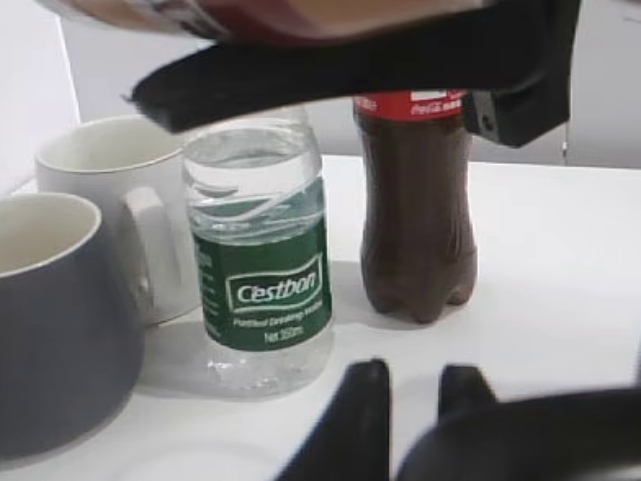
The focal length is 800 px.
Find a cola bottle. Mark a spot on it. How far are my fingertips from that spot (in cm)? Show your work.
Where the fingertips would meet: pixel (410, 415), depth ≈ 12.0 cm
Cola bottle: pixel (416, 208), depth ≈ 39.6 cm
Ahead = object depth - fingertip depth = 39.6 - 12.0 = 27.6 cm
Right of the fingertips ≈ 0.8 cm
Down from the fingertips ≈ -2.9 cm
Distance = sqrt(ahead^2 + right^2 + down^2) = sqrt(27.6^2 + 0.8^2 + (-2.9)^2) = 27.8 cm
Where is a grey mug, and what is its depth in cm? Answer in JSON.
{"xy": [2, 331], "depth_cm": 30.9}
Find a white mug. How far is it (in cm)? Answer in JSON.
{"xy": [116, 202], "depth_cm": 38.7}
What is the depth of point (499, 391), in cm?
36.5
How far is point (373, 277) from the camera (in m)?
0.419
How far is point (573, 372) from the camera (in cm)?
37.7
